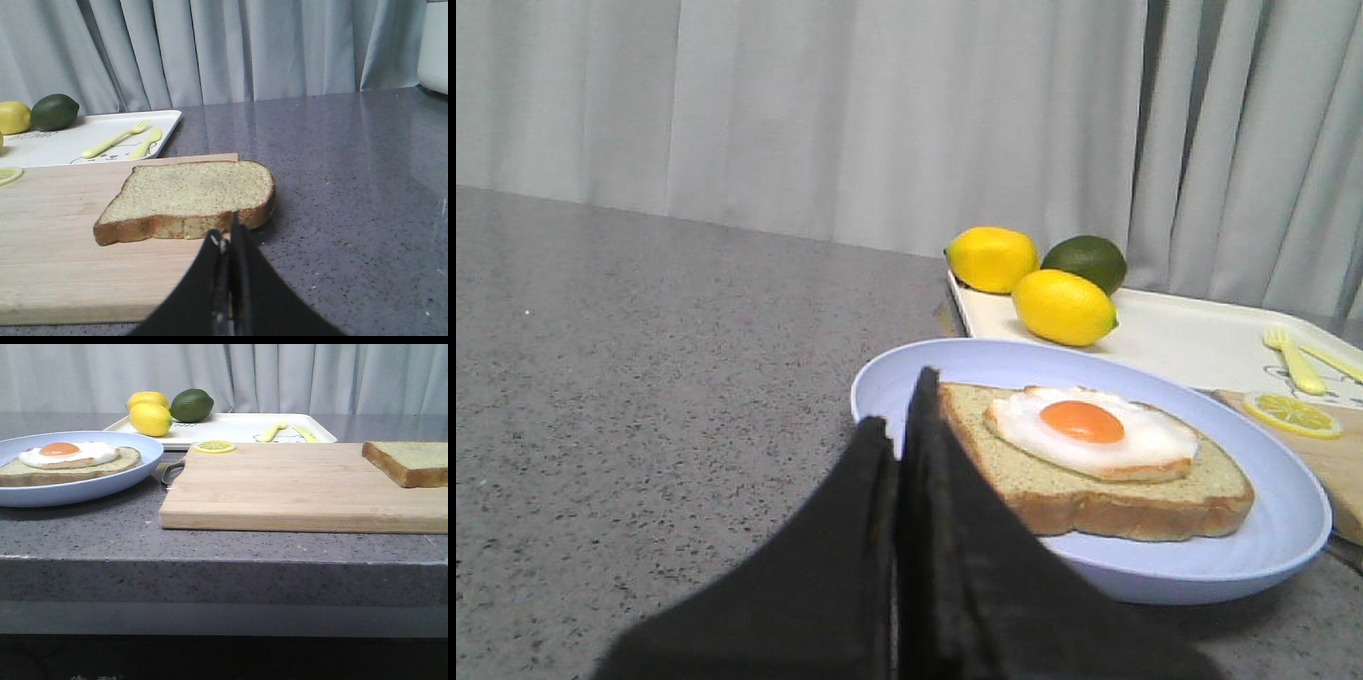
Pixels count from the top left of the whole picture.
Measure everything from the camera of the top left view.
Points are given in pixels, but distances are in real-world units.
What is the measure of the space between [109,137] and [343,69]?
493 mm

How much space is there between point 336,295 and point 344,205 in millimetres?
115

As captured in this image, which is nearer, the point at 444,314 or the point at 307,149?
the point at 444,314

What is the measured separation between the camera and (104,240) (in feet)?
0.87

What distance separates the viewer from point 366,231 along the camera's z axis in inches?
10.99

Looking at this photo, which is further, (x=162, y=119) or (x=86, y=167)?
(x=162, y=119)

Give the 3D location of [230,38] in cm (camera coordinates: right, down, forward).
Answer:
(1.7, -25.5, 72.5)

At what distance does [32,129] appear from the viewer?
0.68 metres

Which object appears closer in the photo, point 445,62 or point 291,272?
point 291,272

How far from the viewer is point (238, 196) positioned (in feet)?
0.93

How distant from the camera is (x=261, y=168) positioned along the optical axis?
0.33 metres

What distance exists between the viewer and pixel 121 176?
390mm

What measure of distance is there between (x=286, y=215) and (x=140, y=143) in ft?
0.99

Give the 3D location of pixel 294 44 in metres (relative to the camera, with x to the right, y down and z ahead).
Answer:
(0.151, -0.238, 0.713)

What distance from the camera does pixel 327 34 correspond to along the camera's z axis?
2.261 feet

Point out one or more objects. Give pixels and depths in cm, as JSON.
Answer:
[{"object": "bread", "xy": [188, 196], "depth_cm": 29.4}]

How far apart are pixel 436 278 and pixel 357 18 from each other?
0.61 meters

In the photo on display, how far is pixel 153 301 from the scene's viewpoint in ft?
0.69
